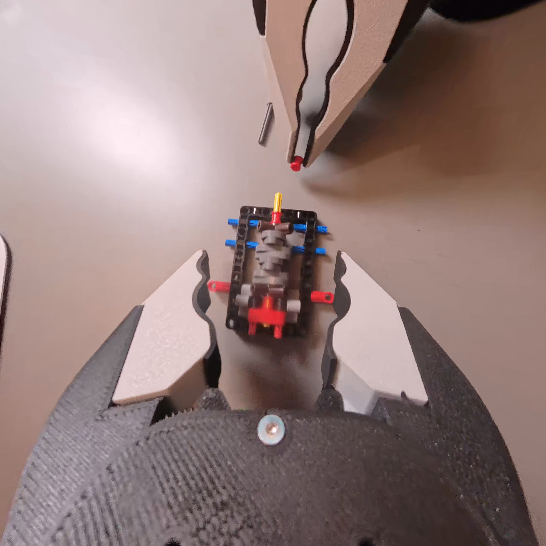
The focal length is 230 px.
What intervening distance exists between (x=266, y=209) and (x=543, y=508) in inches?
10.40

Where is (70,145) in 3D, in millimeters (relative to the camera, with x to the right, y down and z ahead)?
(-164, -103, 185)

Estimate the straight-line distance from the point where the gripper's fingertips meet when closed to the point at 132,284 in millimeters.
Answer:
110

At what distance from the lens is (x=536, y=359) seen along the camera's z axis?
155 mm

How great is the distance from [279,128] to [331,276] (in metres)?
0.10

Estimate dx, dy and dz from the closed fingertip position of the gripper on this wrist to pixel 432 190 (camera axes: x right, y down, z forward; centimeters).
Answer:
(11.9, -4.7, 1.8)

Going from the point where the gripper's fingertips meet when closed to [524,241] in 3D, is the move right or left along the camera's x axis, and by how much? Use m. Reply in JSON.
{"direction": "right", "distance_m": 0.180}

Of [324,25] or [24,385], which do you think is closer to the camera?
[24,385]

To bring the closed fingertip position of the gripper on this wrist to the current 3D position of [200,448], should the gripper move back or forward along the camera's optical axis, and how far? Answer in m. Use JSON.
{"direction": "back", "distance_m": 0.105}

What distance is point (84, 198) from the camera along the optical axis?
18.0 centimetres

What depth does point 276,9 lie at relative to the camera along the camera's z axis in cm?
10.4

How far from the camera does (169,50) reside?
19.1 cm

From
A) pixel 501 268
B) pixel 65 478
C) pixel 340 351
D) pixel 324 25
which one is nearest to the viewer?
pixel 65 478

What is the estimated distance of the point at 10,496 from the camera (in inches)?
6.24

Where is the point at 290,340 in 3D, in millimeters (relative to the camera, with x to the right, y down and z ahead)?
(13, 48, 163)

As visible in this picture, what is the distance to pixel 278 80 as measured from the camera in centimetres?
12.2

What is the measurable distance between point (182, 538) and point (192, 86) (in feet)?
0.82

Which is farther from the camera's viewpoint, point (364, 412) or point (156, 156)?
point (156, 156)

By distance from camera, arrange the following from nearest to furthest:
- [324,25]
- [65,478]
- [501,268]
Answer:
[65,478] → [501,268] → [324,25]

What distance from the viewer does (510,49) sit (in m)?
0.18

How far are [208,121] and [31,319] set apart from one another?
20.3cm

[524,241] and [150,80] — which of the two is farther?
[150,80]

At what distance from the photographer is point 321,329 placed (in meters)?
0.16

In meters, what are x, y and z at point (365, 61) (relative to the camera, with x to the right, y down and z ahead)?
(0.046, -0.104, 0.113)

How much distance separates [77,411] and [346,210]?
17.4cm

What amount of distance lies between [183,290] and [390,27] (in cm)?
15.1

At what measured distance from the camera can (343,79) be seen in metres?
0.12
